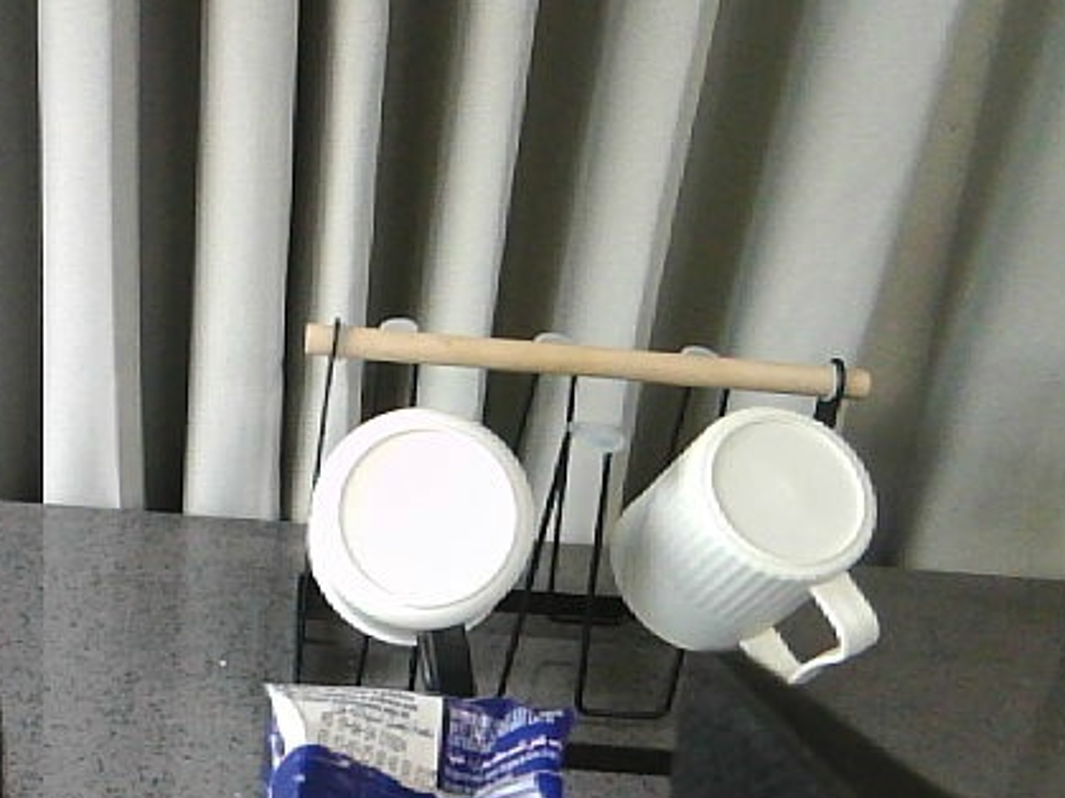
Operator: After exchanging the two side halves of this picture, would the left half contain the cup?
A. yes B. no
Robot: A
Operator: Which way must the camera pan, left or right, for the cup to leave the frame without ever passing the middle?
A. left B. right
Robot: A
